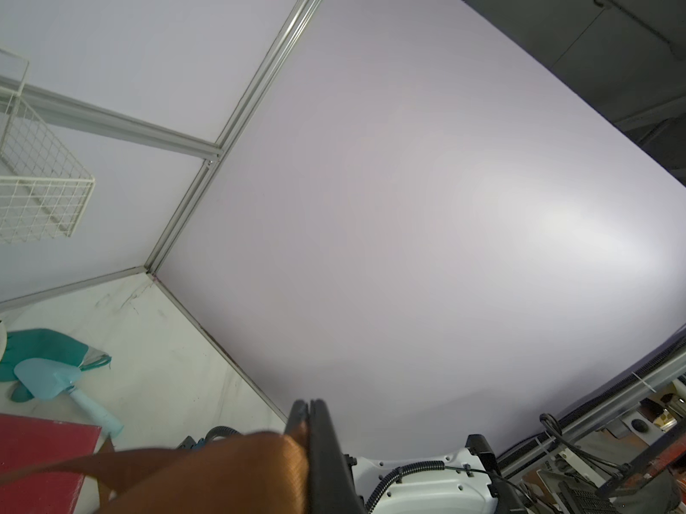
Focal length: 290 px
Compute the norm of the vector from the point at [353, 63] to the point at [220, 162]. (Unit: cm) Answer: 40
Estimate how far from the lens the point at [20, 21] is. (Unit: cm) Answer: 28
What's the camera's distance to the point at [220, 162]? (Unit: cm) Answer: 74
